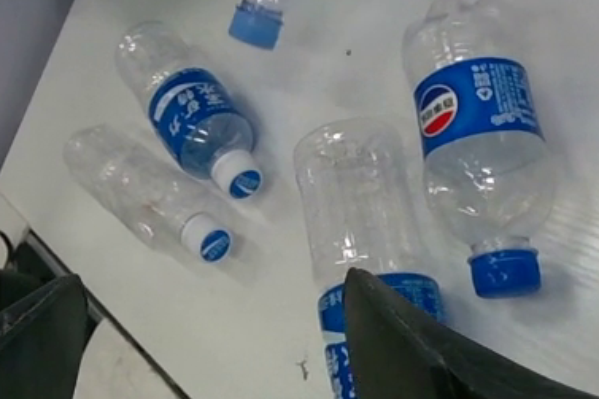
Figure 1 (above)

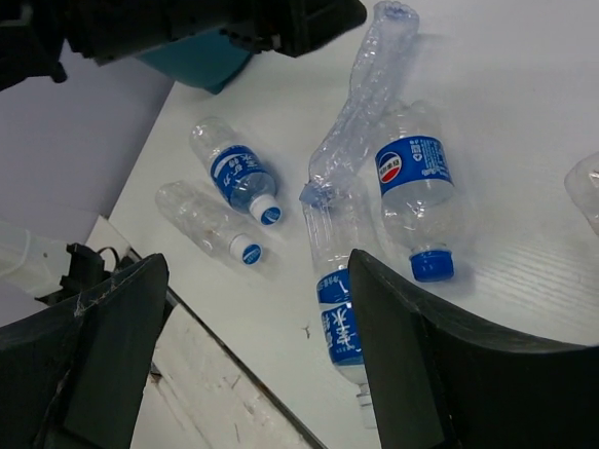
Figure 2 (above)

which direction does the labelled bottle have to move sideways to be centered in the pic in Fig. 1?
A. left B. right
B
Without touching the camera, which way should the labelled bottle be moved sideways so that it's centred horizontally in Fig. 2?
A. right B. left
B
